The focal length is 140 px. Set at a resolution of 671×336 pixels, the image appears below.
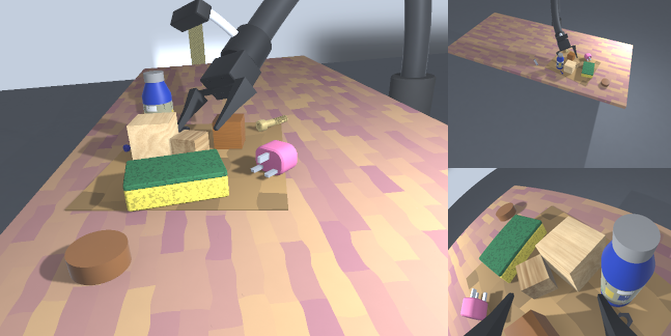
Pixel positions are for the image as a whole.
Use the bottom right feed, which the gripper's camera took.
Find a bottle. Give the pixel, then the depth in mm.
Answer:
(628, 258), 73 mm

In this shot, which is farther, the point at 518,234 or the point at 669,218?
the point at 669,218

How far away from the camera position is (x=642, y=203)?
1100 mm

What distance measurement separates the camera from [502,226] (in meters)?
0.304

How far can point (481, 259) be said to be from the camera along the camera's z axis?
0.693ft

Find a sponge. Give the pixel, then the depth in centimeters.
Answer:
(513, 245), 20.6 centimeters

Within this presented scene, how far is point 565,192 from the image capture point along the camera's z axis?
1487mm

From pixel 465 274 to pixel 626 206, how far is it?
128.2 centimetres

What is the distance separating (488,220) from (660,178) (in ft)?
6.589

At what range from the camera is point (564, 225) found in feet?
0.535

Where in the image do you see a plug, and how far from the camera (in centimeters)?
[474, 306], 16.3 centimeters

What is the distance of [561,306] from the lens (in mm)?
166

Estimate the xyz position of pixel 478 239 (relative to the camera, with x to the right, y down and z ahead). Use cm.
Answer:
(-20.9, -3.5, 31.0)

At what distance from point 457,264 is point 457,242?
10.1 centimetres

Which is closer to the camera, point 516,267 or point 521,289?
point 521,289

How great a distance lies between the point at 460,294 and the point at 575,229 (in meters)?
0.263

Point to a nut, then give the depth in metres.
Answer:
(628,316), 0.127 metres

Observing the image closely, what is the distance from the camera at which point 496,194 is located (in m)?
2.100

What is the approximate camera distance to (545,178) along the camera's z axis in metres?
1.883

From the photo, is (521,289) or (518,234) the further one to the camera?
(518,234)

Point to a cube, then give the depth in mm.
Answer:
(536,277), 156 mm

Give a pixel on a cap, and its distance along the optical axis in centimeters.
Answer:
(506, 212), 30.2 centimeters

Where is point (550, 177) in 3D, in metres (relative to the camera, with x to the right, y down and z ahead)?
(-0.137, -1.110, 1.847)
